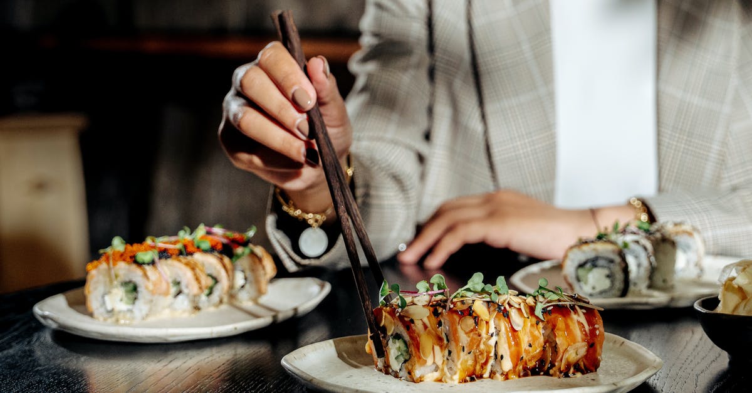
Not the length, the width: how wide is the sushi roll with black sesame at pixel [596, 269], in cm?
I'd say 4.4 cm.

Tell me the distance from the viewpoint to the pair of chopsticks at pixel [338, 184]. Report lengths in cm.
Estimated at 60.9 cm.

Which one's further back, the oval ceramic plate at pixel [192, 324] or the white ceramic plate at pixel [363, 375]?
The oval ceramic plate, by depth.

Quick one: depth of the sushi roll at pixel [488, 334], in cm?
Maybe 56.2 cm.

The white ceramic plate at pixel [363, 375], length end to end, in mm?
close to 199 mm

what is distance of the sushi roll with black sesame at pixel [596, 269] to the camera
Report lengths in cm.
76.9 cm from the camera.

